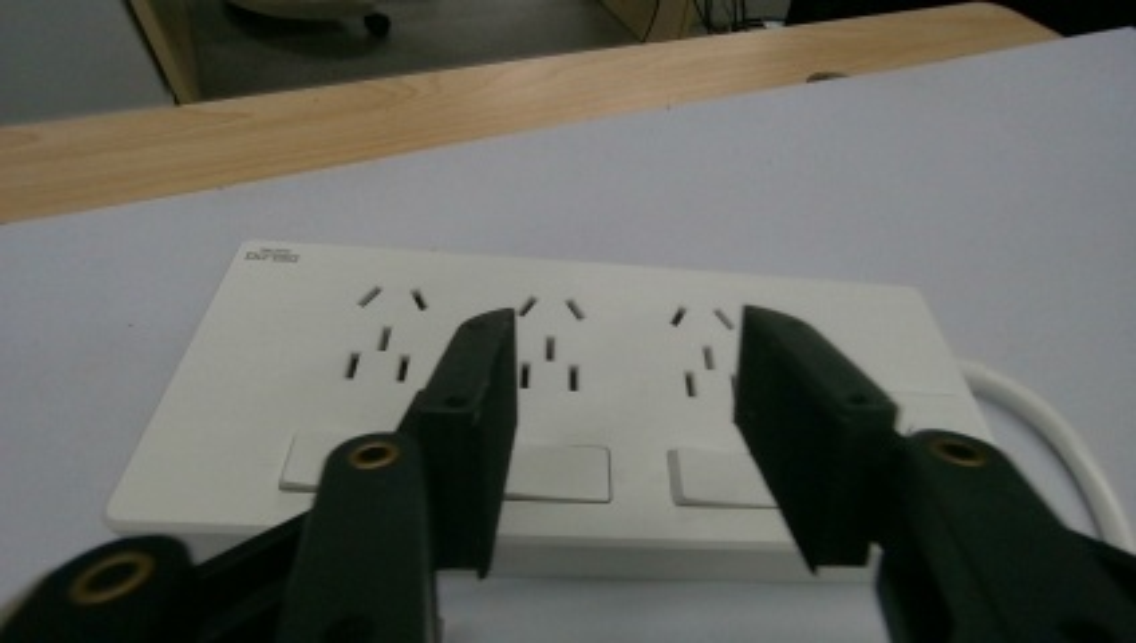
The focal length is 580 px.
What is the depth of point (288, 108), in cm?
28.9
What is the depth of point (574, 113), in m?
0.31
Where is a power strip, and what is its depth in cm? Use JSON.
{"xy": [636, 496], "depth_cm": 13.3}
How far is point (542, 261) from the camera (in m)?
0.18
